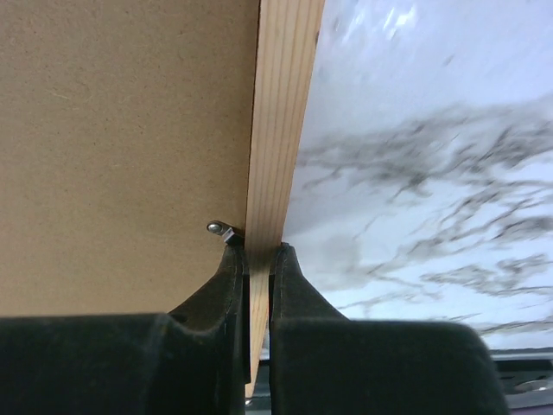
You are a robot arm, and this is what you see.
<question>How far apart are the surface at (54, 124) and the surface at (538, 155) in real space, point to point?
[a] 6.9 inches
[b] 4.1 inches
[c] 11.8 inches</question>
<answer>[a] 6.9 inches</answer>
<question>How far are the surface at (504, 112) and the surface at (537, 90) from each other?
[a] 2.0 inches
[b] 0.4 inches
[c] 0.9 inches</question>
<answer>[b] 0.4 inches</answer>
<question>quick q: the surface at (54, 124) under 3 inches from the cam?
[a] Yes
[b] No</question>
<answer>[b] No</answer>
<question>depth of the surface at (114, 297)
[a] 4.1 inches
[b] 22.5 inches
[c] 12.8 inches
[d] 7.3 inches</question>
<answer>[d] 7.3 inches</answer>
